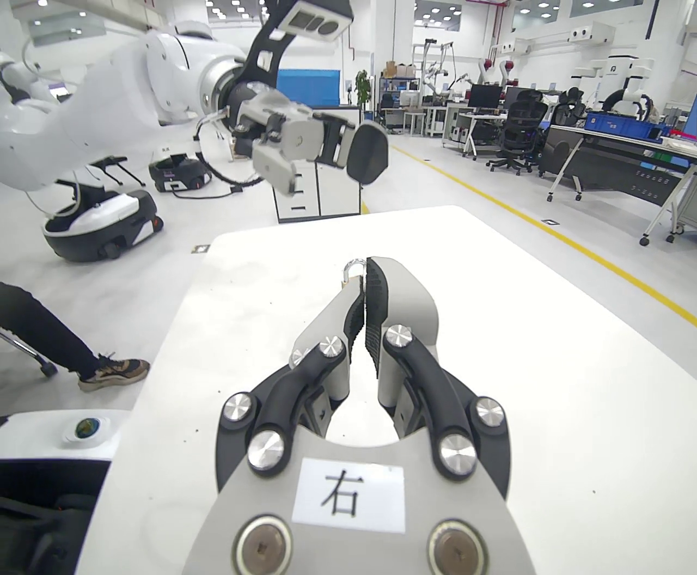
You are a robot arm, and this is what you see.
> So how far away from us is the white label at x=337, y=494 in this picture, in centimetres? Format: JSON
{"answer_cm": 4.9}
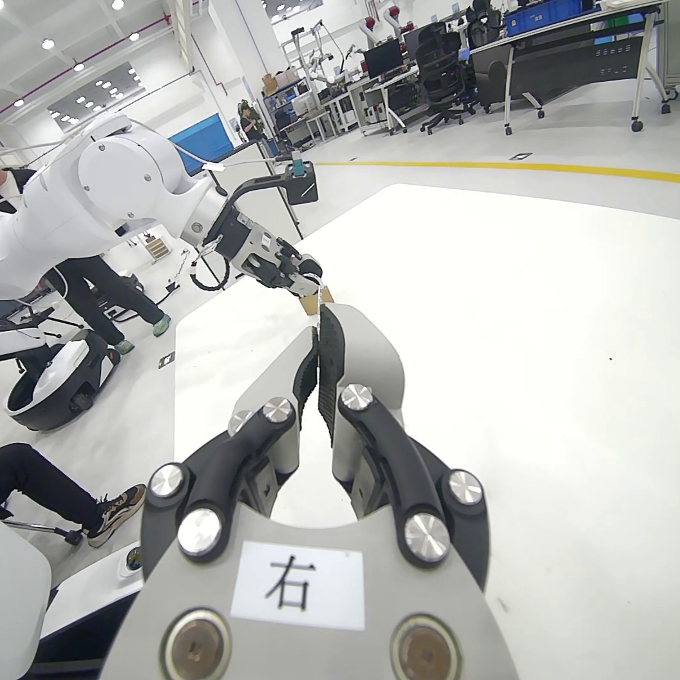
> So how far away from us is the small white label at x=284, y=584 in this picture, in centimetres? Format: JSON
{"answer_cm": 5.2}
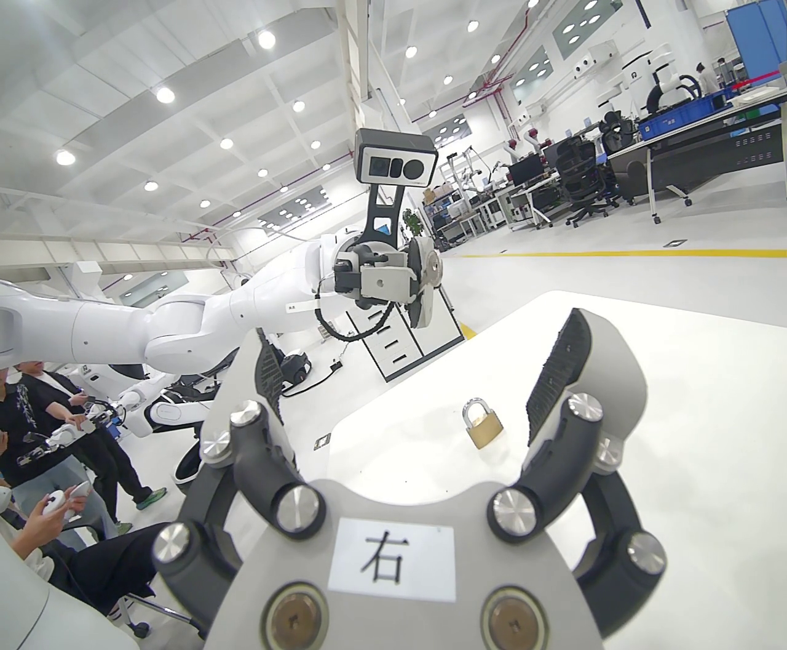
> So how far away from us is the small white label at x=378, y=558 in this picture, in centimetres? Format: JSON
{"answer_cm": 5.0}
